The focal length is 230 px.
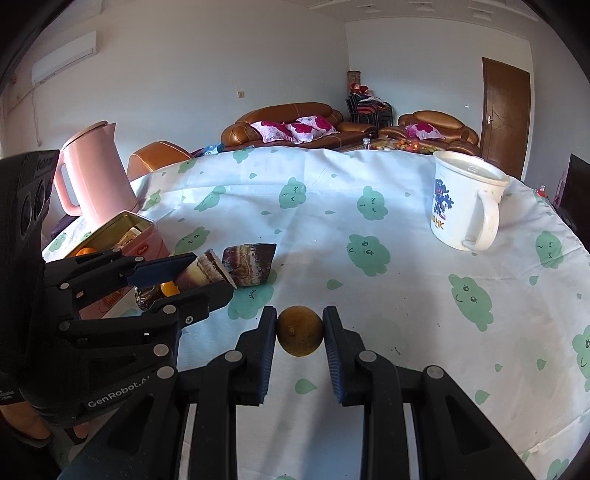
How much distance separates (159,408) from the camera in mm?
46

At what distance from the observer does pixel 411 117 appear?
282.5 centimetres

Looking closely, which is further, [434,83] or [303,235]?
[434,83]

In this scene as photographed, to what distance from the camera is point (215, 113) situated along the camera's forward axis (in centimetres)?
223.0

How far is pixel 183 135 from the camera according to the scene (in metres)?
2.09

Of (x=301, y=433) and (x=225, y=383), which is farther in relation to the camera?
(x=301, y=433)

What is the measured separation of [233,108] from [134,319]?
9.933ft

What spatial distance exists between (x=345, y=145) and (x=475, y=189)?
9.180 feet

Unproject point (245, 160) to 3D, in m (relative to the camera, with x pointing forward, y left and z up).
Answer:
(0.381, 0.097, 0.171)

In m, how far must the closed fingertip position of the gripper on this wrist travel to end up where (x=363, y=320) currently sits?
0.06

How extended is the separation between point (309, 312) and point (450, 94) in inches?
166.43

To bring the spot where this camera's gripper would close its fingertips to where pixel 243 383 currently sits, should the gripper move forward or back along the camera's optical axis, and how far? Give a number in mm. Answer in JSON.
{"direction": "back", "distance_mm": 61}

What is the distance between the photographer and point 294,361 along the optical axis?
0.14m

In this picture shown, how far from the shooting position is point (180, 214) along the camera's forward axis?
1.151 ft

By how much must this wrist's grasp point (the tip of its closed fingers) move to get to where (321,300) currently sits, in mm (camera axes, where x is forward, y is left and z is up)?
(54, -18, -1)

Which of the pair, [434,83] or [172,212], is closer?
[172,212]

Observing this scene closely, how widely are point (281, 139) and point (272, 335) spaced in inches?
96.06

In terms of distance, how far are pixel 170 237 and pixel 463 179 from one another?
0.37 metres

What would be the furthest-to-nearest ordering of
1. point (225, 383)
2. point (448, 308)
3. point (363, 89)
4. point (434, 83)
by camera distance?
1. point (363, 89)
2. point (434, 83)
3. point (448, 308)
4. point (225, 383)

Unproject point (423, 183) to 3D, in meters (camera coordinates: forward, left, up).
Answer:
(0.289, -0.188, 0.105)

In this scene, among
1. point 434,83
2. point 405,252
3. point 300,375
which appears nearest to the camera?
point 300,375

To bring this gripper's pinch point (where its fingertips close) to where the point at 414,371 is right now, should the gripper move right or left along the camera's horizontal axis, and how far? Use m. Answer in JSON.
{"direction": "right", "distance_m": 0.043}

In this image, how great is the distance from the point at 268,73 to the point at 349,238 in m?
3.32

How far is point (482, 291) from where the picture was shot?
16.6cm

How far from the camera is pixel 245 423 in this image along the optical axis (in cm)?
11.0

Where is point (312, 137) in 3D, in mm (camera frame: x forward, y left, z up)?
(2436, -177, 1380)

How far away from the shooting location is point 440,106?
8.527 ft
